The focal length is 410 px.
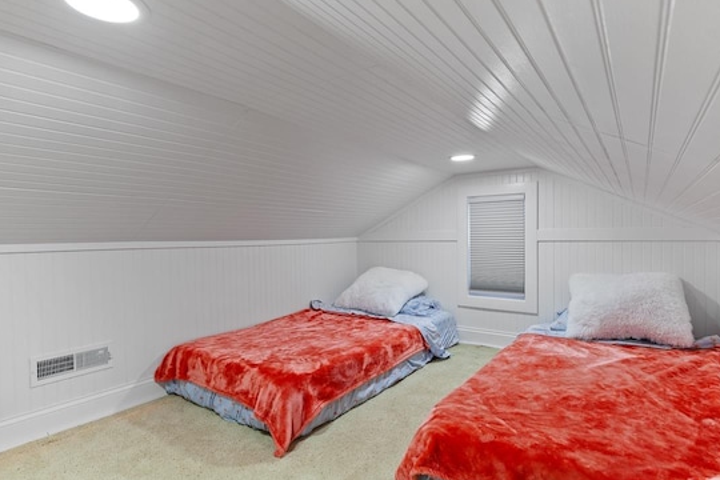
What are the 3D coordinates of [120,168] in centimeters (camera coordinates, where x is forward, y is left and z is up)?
(204, 121, 36)

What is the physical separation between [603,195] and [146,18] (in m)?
3.48

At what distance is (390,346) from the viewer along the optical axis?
3.04 metres

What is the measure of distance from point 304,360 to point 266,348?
0.40 metres

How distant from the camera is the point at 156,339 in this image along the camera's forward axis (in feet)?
9.61

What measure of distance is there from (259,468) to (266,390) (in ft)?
1.25

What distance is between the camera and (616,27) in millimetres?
494

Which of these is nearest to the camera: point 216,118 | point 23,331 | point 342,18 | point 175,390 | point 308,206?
point 342,18

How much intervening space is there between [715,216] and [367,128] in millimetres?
1868

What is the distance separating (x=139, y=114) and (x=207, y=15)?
0.75 meters

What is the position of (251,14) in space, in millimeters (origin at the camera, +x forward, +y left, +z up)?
(1226, 334, 696)

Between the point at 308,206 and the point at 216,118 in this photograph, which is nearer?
the point at 216,118

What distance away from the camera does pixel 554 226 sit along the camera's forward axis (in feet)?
11.9

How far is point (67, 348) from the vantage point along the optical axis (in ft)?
8.21

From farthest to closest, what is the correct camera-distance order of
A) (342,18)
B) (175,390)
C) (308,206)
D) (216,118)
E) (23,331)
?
(308,206), (175,390), (23,331), (216,118), (342,18)

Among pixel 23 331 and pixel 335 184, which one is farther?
pixel 335 184

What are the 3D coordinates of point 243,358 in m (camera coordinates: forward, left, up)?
(2.58, 0.73, -0.73)

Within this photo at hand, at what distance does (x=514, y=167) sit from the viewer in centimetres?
374

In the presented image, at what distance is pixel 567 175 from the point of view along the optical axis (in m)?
3.37

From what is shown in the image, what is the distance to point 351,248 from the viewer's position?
4764 mm

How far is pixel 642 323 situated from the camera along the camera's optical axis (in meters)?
2.70

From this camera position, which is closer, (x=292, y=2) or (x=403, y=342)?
(x=292, y=2)

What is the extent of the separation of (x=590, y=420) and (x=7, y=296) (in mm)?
2982
